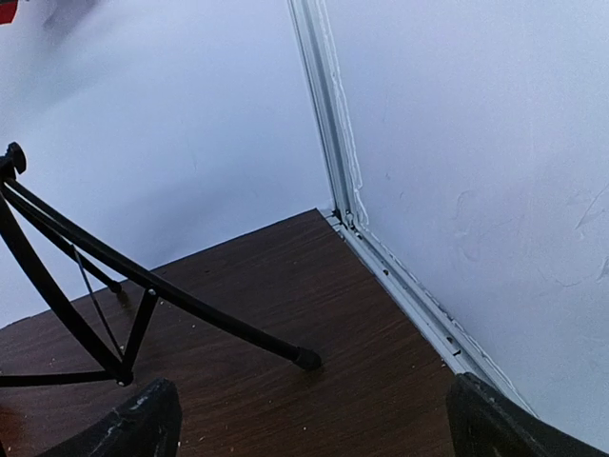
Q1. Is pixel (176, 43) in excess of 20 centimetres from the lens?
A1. Yes

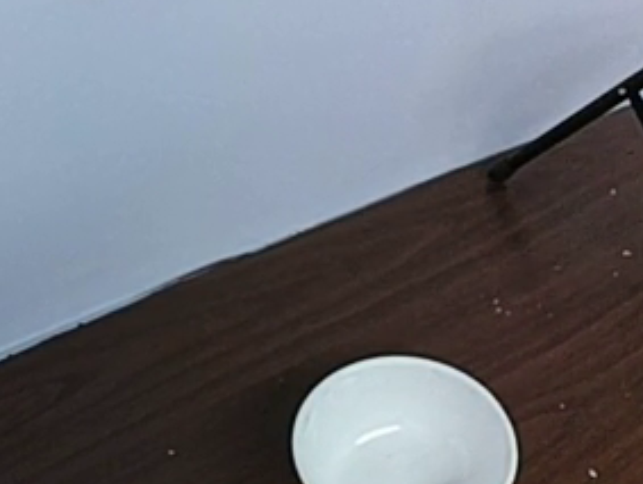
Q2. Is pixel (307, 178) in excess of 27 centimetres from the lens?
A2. Yes

